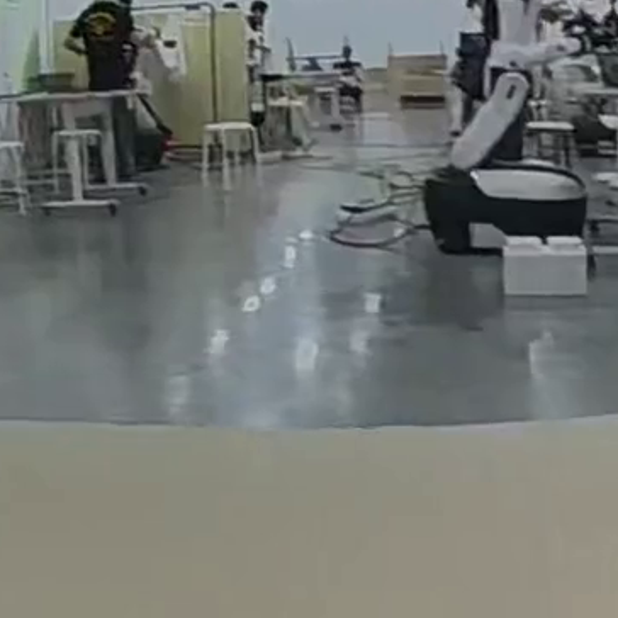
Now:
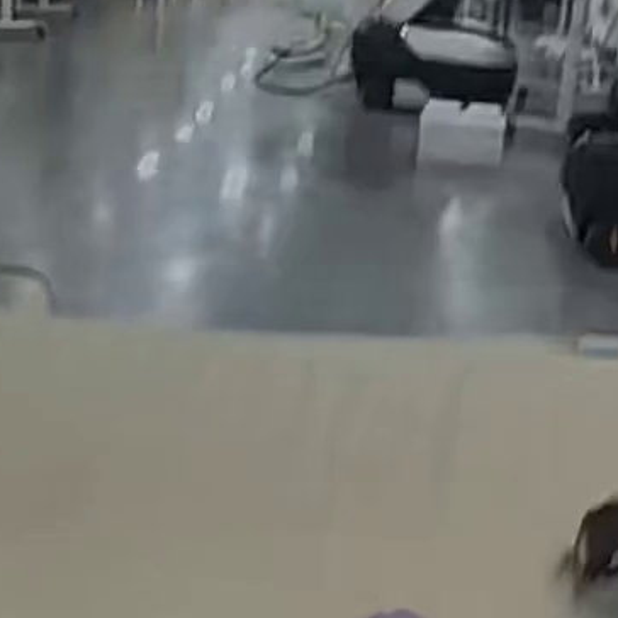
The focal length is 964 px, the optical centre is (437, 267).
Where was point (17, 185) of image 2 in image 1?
[102, 356]
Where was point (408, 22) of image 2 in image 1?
[476, 166]
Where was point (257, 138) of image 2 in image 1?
[327, 302]
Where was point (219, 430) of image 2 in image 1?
[411, 506]
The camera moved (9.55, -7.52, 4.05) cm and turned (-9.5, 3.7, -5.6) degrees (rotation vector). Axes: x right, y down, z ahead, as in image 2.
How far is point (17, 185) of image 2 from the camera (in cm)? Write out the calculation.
Match in image 1: (102, 356)
Lens distortion: too large to triangulate
Estimated depth: about 294.3 cm
